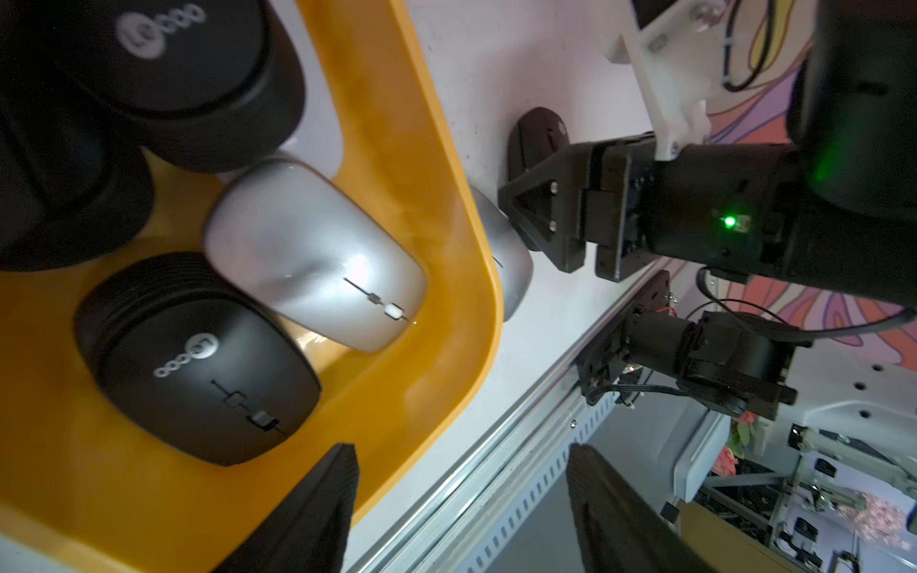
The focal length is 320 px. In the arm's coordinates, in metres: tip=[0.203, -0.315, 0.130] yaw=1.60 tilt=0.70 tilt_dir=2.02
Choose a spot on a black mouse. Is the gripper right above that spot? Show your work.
Black mouse: pixel (192, 359)
Where the gripper would land: (347, 352)
Gap right in the image ≈ -0.061 m
Gap up in the image ≈ 0.019 m (measured parallel to the ground, though from here the point appears below the landing spot)
Image right, in the arm's axes = (cos(yaw), sin(yaw)) = (cos(1.60), sin(1.60)) = (-0.029, 1.000)
Image up, in the arm's axes = (-sin(yaw), cos(yaw)) = (-1.000, -0.029)
Move = gap right · image right + gap up · image up = -0.061 · (-0.029, 1.000) + 0.019 · (-1.000, -0.029) = (-0.017, -0.062) m
New position = tip + move = (0.203, -0.315) + (-0.017, -0.062) = (0.186, -0.377) m
Distance to move = √((-0.017)² + (-0.062)²) = 0.064 m
Lined up (within 0.02 m)? 0.064 ≥ 0.02, so no
